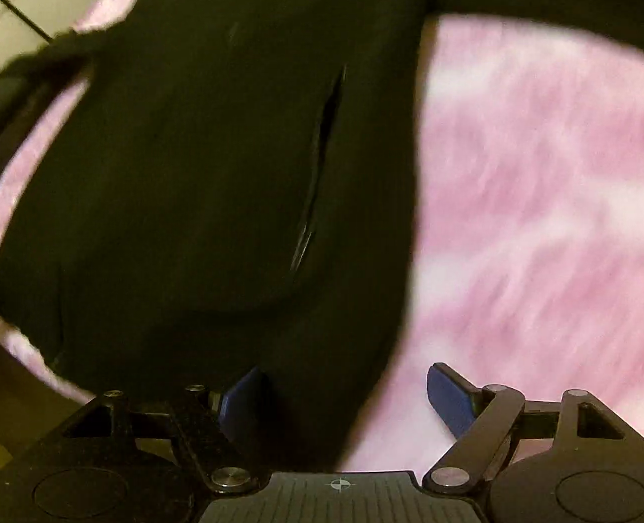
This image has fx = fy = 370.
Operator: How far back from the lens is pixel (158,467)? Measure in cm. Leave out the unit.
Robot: 5.4
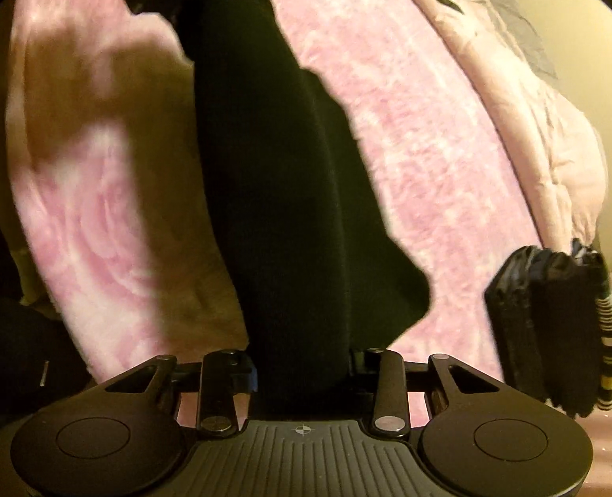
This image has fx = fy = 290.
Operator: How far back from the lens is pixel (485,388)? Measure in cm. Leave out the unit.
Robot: 6.5
